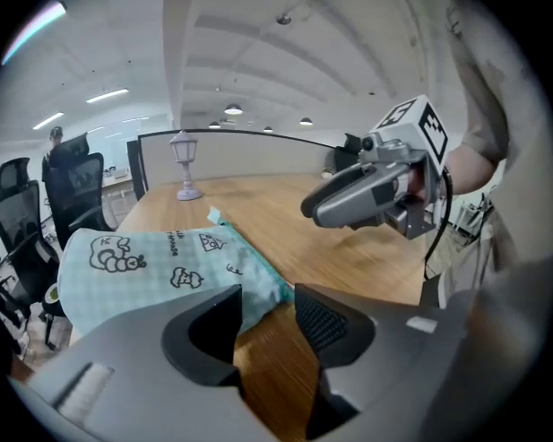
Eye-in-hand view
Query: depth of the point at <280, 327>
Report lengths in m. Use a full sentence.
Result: The point at <280, 327> has a depth from the camera of 0.098 m.
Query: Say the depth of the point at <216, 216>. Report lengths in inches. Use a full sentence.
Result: From the lens, the point at <216, 216> is about 9.0 in away.
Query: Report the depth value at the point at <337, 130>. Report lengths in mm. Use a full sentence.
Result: In camera coordinates, the point at <337, 130> has a depth of 5030 mm.
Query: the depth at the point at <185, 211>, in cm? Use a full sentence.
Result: In this image, the depth of the point at <185, 211> is roughly 28.0 cm.
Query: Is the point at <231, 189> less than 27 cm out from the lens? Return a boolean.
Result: false
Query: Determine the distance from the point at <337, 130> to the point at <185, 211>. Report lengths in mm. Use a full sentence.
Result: The 3D distance between the point at <337, 130> and the point at <185, 211> comes to 6815 mm.
